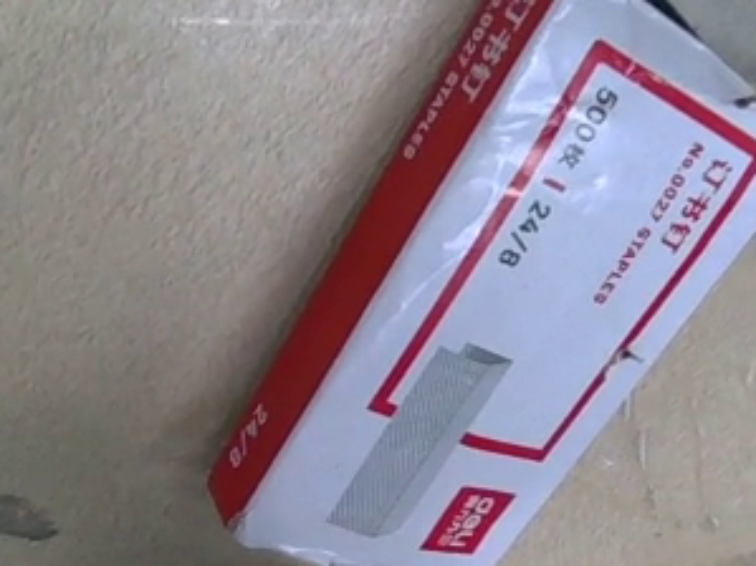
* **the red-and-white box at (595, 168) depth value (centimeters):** 10.6
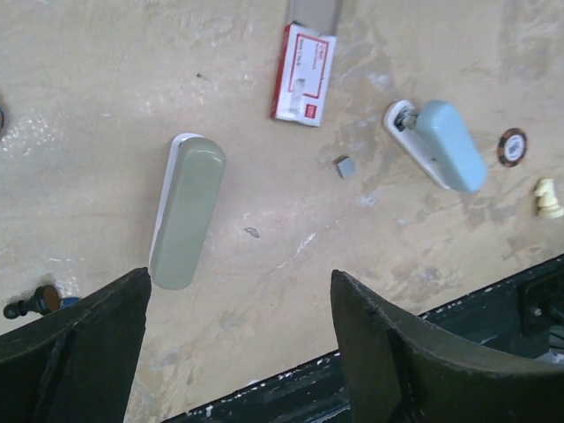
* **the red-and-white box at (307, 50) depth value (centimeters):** 28.0
